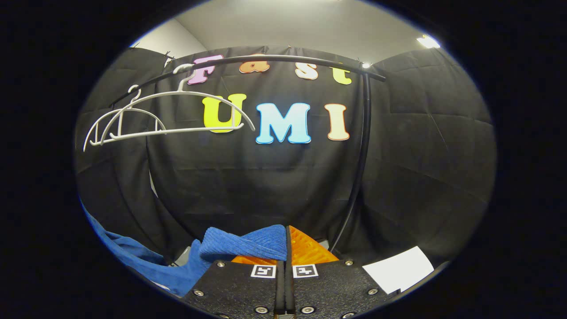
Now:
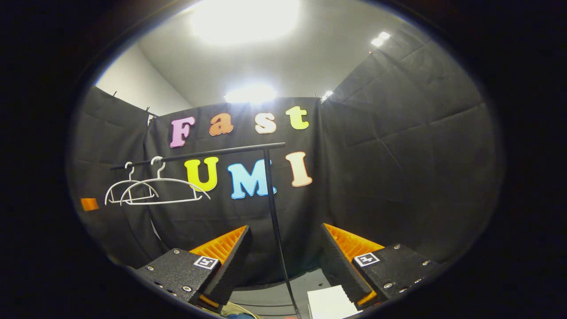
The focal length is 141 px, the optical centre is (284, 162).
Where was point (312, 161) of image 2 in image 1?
[350, 117]
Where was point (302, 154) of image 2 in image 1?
[342, 107]
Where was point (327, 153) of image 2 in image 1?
[367, 113]
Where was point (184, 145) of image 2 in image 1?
[205, 81]
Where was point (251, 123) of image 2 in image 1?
[290, 67]
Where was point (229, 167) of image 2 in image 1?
[259, 106]
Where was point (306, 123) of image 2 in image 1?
[349, 80]
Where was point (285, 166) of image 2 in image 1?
[323, 115]
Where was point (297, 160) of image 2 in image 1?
[336, 112]
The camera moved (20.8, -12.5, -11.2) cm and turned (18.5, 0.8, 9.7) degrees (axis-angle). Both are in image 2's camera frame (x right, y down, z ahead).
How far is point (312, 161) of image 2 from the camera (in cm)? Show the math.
Match in image 1: (350, 117)
Lens distortion: too large to triangulate
Depth by eye ≈ 111.3 cm
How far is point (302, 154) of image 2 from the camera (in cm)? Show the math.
Match in image 1: (342, 107)
Lens distortion: too large to triangulate
Depth by eye ≈ 111.3 cm
